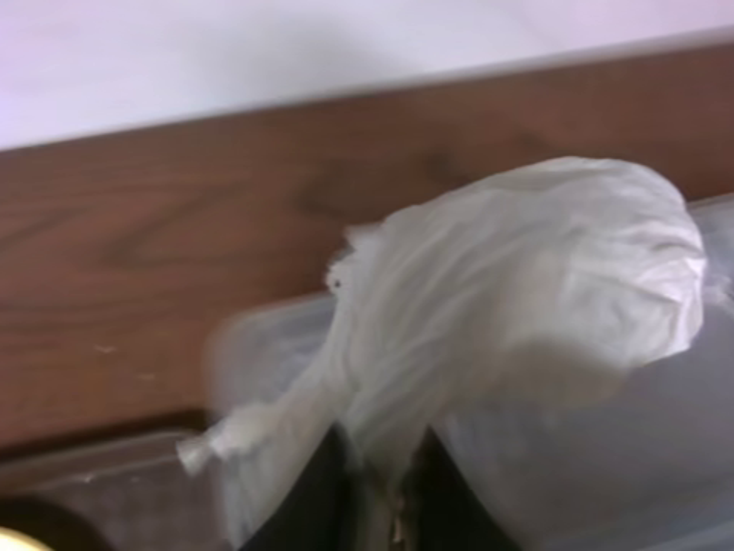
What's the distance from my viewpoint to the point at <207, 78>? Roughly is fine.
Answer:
approximately 0.35 meters
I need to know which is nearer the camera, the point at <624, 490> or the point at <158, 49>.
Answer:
the point at <624, 490>
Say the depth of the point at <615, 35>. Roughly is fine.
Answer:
approximately 0.39 meters
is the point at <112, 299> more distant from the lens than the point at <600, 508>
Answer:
yes
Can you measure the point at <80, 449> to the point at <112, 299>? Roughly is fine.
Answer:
approximately 0.09 meters
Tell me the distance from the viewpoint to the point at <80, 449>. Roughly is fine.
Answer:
approximately 0.28 meters
